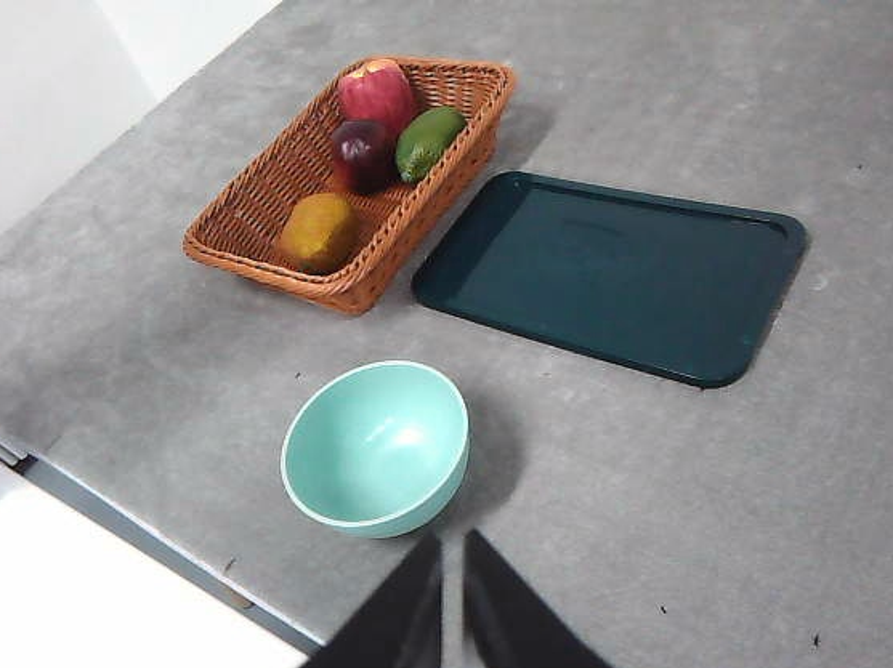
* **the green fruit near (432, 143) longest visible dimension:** 7.5 centimeters
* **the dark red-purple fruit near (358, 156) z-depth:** 63.1 centimeters
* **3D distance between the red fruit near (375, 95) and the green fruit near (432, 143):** 9.0 centimeters
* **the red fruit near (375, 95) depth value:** 66.1 centimeters
